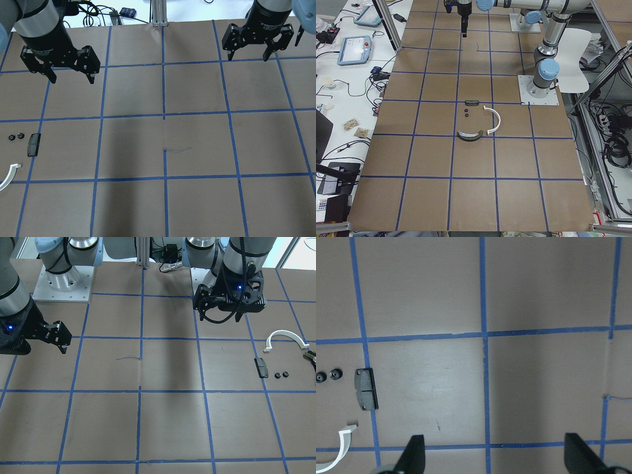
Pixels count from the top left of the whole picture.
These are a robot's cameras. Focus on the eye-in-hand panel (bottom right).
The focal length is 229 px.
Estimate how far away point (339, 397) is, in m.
0.478
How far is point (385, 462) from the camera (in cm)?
50.3
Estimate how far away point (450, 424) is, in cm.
48.2
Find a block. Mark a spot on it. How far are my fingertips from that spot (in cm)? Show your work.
Where the fingertips would meet: pixel (493, 438), depth: about 16.0 cm
Block: pixel (367, 389), depth: about 46.3 cm
Ahead = object depth - fingertip depth = 46.3 - 16.0 = 30.3 cm
Right of the fingertips: about -23.1 cm
Down from the fingertips: about 0.9 cm
Straight-line distance = sqrt(ahead^2 + right^2 + down^2) = sqrt(30.3^2 + (-23.1)^2 + 0.9^2) = 38.1 cm
